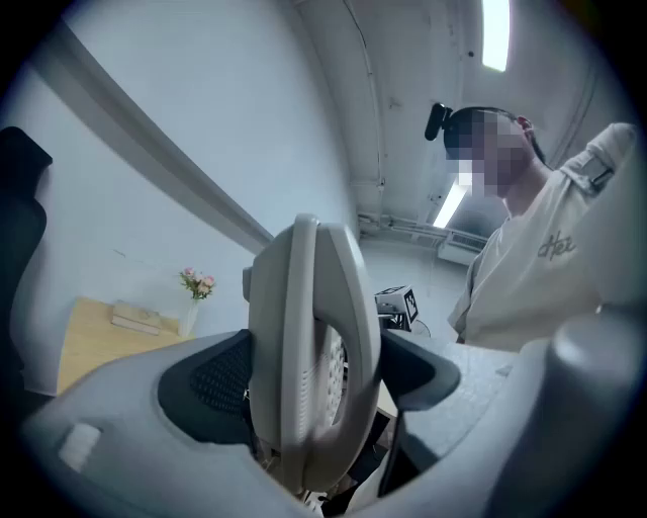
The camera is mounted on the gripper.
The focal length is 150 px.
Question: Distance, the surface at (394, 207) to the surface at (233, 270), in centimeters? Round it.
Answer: around 278 cm

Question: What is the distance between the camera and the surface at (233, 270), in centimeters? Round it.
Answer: around 99 cm

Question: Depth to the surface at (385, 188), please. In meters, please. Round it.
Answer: around 2.34 m

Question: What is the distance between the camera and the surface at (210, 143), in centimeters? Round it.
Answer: around 51 cm

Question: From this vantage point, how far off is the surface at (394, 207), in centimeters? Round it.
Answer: around 264 cm

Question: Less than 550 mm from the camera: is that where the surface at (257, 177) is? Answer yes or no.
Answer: no

